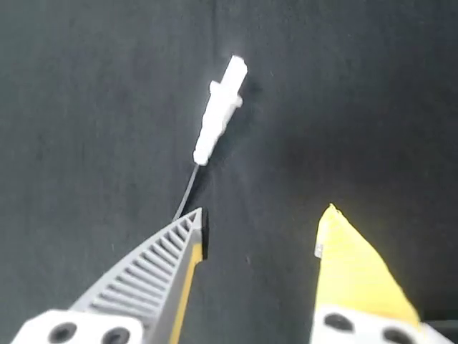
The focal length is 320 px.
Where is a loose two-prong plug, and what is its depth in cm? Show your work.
Location: (218, 111)
Edge pixels: (211, 154), (235, 55)
Span in pixels = √((235 − 211)² + (154 − 55)²) = 102 px
Actual span ≈ 5.2 cm
Distance = focal length × actual span / span in pixels = 320 × 5.2 / 102 = 16.3 cm
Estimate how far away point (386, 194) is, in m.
0.16
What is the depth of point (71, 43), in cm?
17.7
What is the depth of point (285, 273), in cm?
17.3
